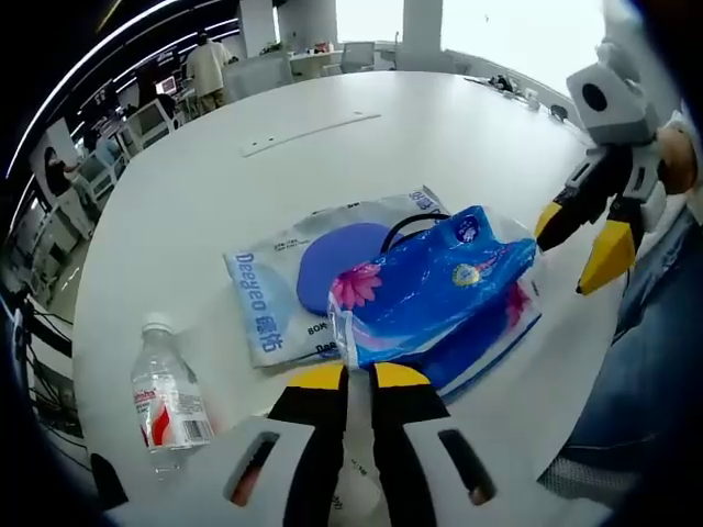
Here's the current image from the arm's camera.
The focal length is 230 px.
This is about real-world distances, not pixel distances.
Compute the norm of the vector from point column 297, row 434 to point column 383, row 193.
Roughly 25.6 cm
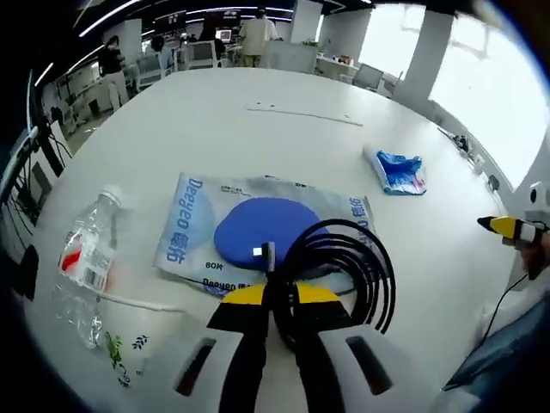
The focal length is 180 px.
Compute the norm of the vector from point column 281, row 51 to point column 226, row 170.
Roughly 148.0 cm
